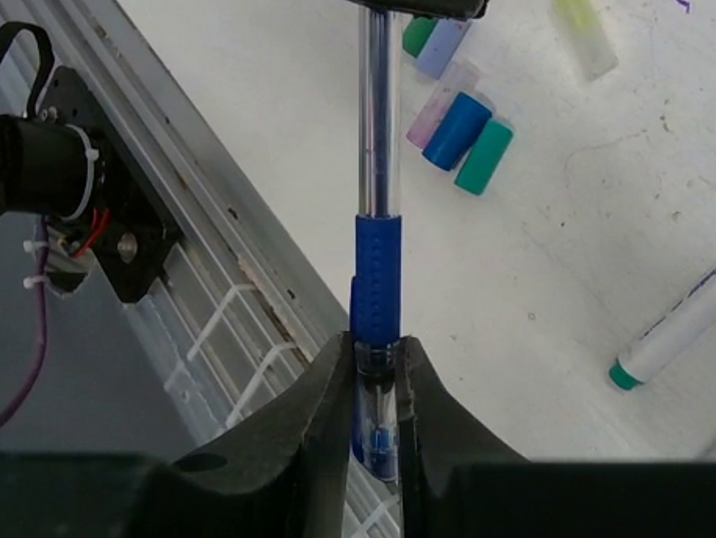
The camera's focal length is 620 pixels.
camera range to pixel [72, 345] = 0.472 metres
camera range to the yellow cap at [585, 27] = 0.234 metres
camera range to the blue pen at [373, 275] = 0.139 metres
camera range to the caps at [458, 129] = 0.254 metres
